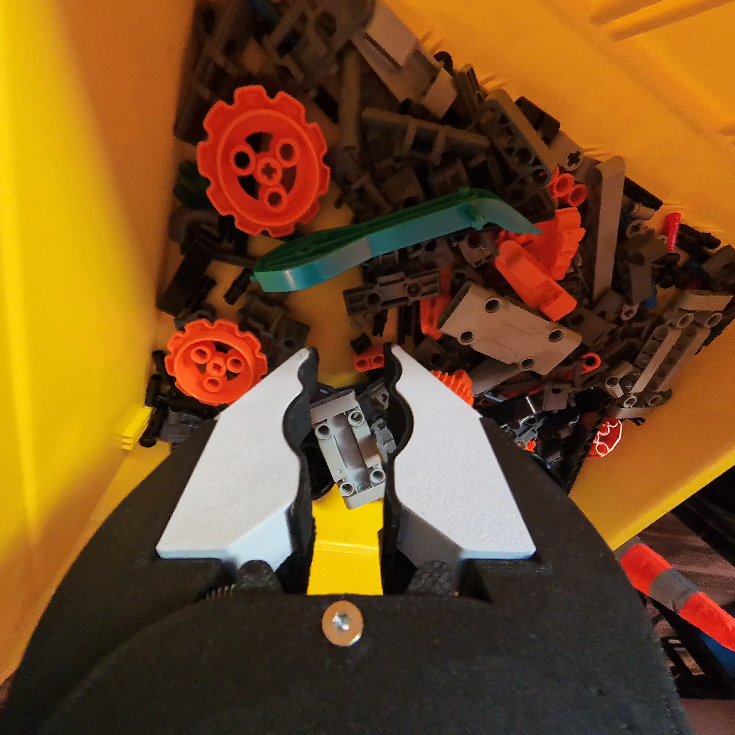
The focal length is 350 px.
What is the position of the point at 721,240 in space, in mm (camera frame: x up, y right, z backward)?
(54, 152, -160)

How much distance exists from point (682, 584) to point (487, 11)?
111.0 cm

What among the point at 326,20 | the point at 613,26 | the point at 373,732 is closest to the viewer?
the point at 373,732

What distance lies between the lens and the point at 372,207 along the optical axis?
12.5 cm

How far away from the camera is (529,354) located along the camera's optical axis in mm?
153

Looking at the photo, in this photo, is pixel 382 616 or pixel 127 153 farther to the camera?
pixel 127 153

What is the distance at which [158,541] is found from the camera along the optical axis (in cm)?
6.2

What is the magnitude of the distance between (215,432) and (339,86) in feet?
0.352

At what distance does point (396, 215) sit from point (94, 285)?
0.295 feet

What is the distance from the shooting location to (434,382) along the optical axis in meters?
0.110

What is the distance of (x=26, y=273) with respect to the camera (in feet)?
0.202

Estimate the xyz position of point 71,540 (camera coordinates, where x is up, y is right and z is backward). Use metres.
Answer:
(-0.062, -0.106, -0.117)

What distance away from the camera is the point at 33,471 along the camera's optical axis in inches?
3.26

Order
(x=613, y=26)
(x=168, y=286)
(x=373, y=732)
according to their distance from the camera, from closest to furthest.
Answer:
(x=373, y=732), (x=613, y=26), (x=168, y=286)

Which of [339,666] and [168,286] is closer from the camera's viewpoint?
[339,666]

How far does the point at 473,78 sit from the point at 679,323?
0.145 metres

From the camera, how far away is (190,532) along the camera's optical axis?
6.4 centimetres

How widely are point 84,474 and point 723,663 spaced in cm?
239.7

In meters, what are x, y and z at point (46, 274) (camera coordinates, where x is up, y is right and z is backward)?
(0.018, -0.064, -0.067)

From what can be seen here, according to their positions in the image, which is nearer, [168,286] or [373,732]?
[373,732]

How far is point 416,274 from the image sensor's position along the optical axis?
13.5cm

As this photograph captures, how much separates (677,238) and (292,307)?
170 millimetres

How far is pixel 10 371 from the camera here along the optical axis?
6.5cm
